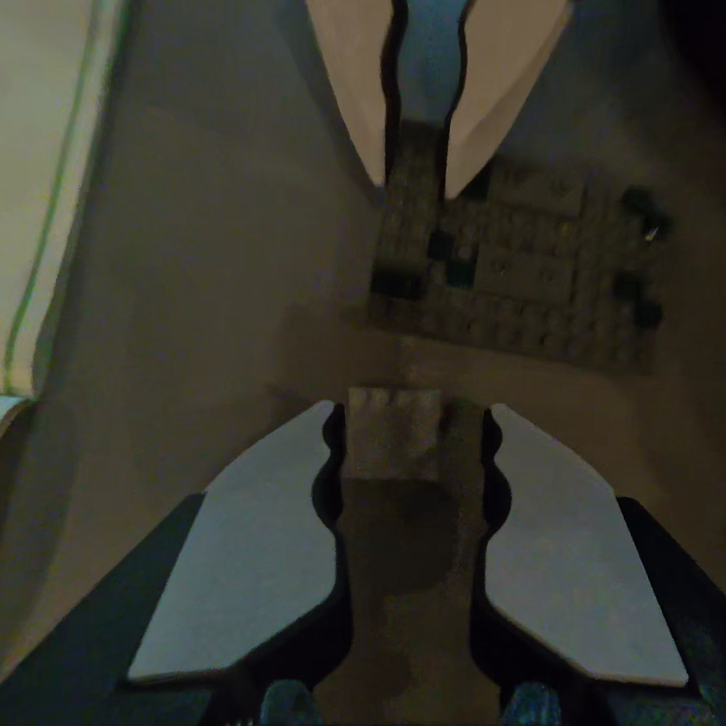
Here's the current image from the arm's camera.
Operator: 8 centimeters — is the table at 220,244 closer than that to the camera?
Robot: no
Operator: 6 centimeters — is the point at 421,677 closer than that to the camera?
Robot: no
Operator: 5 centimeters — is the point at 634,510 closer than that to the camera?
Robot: no
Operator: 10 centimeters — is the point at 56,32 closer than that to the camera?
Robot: no
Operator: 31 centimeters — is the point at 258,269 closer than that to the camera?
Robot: yes
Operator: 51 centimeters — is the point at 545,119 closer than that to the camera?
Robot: yes
